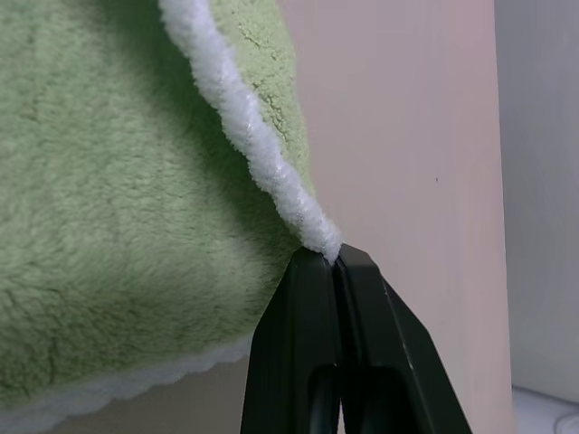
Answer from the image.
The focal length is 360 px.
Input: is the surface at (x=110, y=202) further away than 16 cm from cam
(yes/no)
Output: no
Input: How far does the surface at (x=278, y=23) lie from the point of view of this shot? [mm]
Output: 96 mm
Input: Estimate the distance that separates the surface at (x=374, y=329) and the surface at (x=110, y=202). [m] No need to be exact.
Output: 0.05 m
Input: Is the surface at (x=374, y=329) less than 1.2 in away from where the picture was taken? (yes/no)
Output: no
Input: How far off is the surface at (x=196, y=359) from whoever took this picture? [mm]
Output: 80 mm
